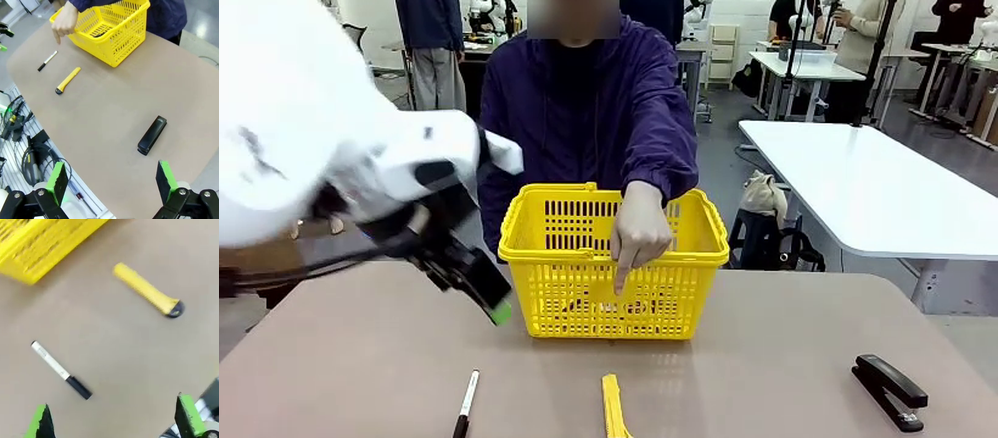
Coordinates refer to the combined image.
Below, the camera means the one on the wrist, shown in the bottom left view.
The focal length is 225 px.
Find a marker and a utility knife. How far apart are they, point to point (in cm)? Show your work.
Marker: pixel (60, 370), depth ~ 38.3 cm
Utility knife: pixel (147, 289), depth ~ 38.6 cm
Offset in the image plane ~ 20.9 cm
Depth offset = 38.6 - 38.3 = 0.3 cm
Straight-line distance = sqrt(offset in the image plane**2 + depth offset**2) = sqrt(20.9**2 + 0.3**2) = 20.9 cm
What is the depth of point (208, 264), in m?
0.402
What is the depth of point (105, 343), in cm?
39.2
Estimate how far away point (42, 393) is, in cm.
38.8
